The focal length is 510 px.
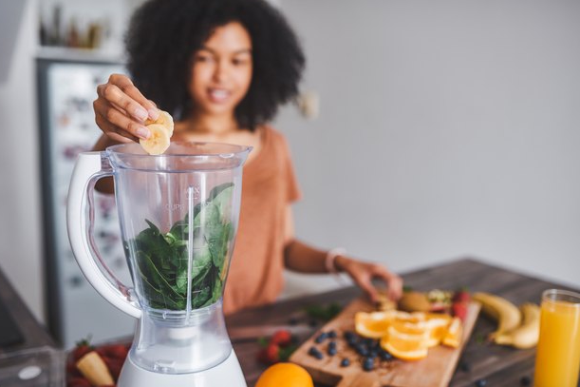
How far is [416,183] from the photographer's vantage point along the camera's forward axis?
2.51m

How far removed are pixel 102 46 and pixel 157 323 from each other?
2.87m

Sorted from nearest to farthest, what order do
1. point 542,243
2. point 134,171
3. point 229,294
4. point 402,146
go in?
point 134,171, point 229,294, point 542,243, point 402,146

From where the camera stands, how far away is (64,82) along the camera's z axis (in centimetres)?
283

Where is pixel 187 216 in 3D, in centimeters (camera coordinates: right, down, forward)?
(-12, 3, 61)

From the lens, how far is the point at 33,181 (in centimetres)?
298

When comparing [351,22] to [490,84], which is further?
[351,22]

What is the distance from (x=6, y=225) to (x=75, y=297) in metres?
0.58

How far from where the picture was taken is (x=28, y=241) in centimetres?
301

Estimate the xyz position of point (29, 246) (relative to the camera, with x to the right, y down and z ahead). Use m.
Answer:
(-1.55, 0.32, 3.02)

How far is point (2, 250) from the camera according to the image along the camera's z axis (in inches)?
116

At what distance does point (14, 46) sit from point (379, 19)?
1.81 metres

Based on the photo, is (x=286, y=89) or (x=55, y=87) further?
(x=55, y=87)

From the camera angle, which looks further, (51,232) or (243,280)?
(51,232)

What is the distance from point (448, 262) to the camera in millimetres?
1623

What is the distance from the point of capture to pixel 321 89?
292 centimetres

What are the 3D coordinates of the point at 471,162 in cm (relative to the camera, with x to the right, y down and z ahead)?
(80, -14, 225)

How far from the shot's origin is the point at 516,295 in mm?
1337

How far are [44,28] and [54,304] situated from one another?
1630 millimetres

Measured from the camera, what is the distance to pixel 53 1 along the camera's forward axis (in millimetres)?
3036

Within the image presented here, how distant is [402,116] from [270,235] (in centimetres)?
129

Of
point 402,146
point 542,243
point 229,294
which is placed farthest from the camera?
point 402,146

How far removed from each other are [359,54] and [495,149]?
0.92 m
